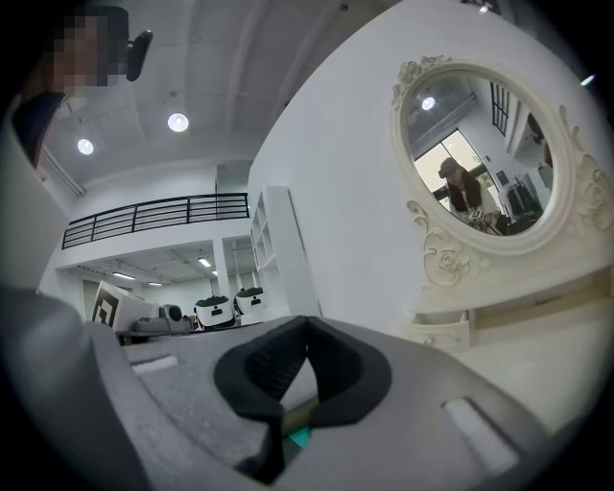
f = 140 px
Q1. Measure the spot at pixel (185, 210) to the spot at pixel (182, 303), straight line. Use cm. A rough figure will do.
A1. 488 centimeters

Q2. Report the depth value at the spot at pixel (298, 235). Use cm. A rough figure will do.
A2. 123 centimeters

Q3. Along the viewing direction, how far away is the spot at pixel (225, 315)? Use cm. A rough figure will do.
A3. 191 centimeters

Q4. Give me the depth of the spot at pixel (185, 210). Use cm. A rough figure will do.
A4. 292 centimeters

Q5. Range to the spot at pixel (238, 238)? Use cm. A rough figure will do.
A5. 329 centimeters

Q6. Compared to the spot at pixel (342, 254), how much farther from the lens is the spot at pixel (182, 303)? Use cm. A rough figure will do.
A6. 424 centimeters

